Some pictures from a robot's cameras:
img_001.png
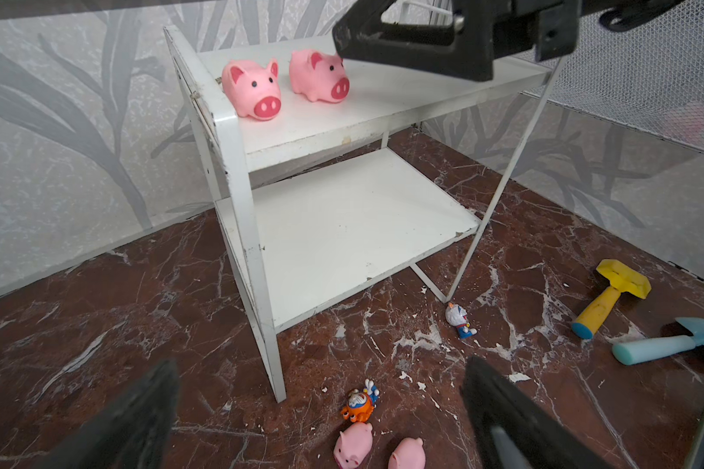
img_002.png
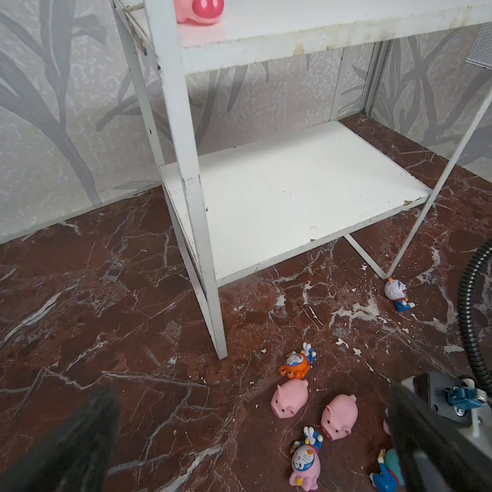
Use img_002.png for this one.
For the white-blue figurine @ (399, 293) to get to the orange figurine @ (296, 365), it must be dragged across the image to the left.
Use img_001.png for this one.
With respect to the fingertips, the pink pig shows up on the left side of the frame.
